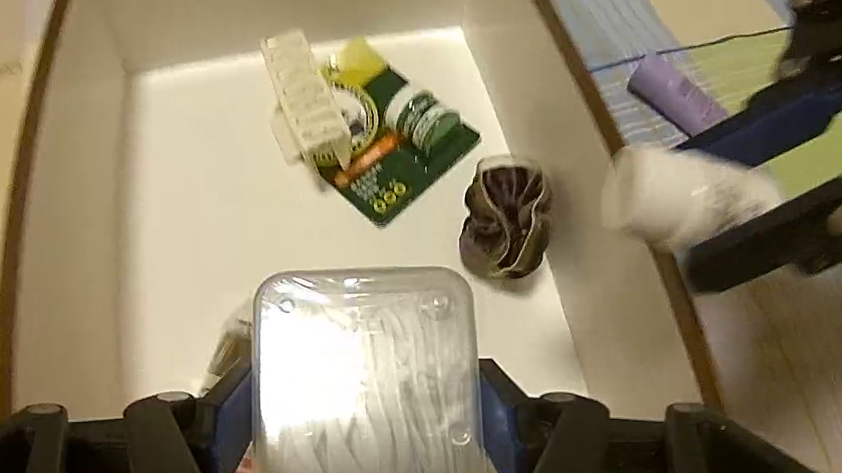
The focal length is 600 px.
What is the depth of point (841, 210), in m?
0.09
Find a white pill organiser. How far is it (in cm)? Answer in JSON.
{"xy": [303, 99], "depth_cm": 31.7}
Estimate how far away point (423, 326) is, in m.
0.14
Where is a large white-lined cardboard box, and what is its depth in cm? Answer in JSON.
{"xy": [89, 99], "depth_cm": 30.2}
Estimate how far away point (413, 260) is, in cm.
31.8
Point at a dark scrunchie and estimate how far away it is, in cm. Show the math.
Position in the image: (505, 216)
Opposite edges: (499, 281), (514, 160)
Apparent size = √((514 − 499)² + (281 − 160)²) = 122 px
Real size ≈ 6.0 cm
Distance from the camera = focal length × real size ÷ apparent size = 600 × 6.0 ÷ 122 = 29.5 cm
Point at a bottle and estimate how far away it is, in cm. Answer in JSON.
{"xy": [679, 195], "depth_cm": 12.7}
